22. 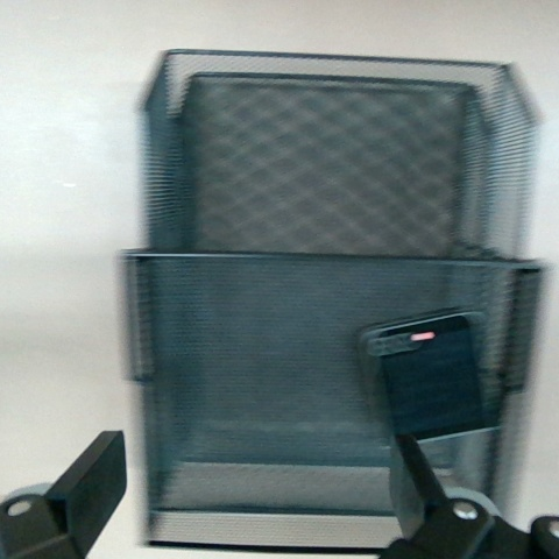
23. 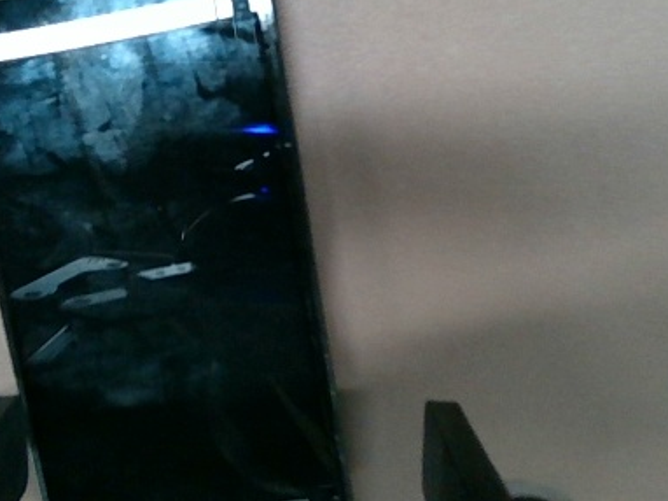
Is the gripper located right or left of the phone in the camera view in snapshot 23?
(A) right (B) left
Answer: A
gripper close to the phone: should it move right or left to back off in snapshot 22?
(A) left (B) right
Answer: A
